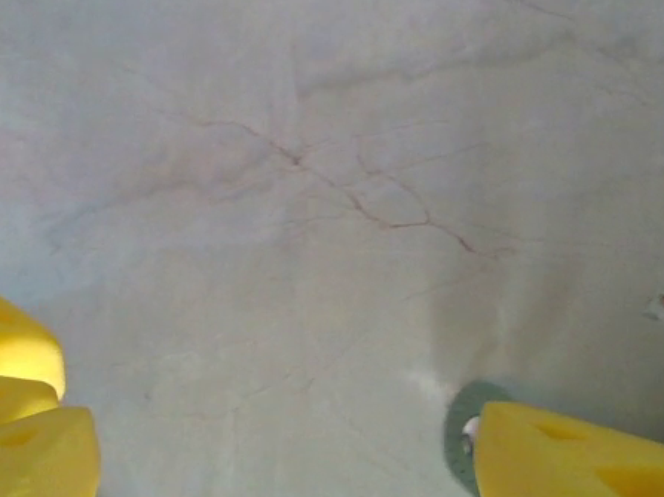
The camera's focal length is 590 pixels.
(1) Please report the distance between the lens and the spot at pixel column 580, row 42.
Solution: 4.6 inches
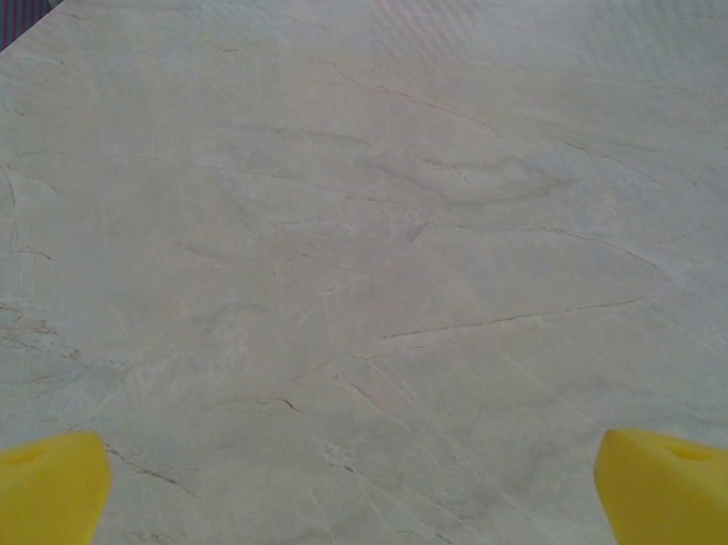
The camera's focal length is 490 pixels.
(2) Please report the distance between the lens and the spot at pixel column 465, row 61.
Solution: 11.6 inches
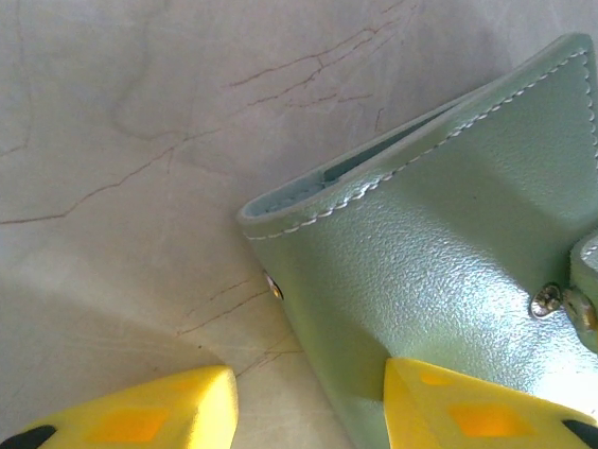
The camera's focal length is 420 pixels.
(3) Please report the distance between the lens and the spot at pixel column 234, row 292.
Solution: 3.4 inches
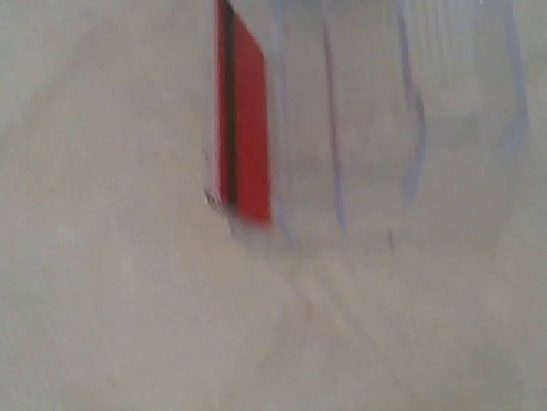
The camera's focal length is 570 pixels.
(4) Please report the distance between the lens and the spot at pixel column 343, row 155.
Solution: 9.5 inches
